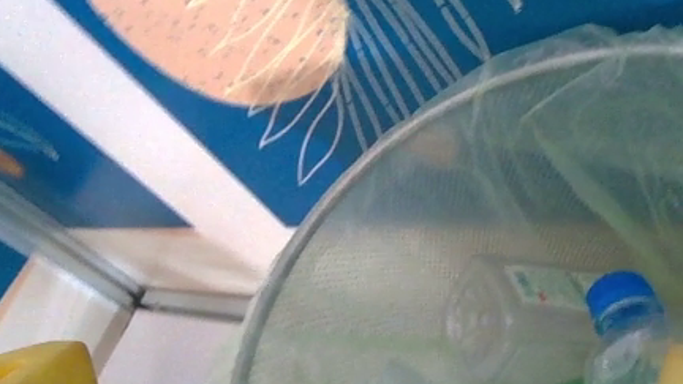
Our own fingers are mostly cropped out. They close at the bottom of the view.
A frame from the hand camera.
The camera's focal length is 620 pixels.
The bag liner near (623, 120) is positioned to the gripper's right.
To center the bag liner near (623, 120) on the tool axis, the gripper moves 4.4 inches to the right and 1.6 inches down.
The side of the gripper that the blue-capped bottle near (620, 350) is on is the right.
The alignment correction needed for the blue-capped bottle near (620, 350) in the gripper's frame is 4.1 inches to the right and 4.8 inches down.
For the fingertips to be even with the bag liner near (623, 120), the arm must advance 7.3 inches.
